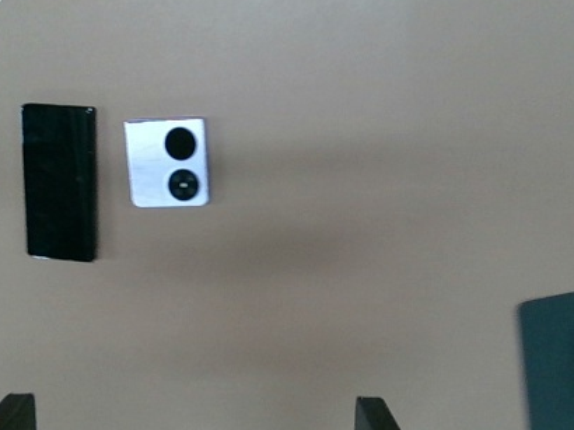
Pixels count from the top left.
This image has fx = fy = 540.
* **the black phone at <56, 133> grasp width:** 3 in
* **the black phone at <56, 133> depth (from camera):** 20 in
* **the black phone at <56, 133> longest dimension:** 6 in
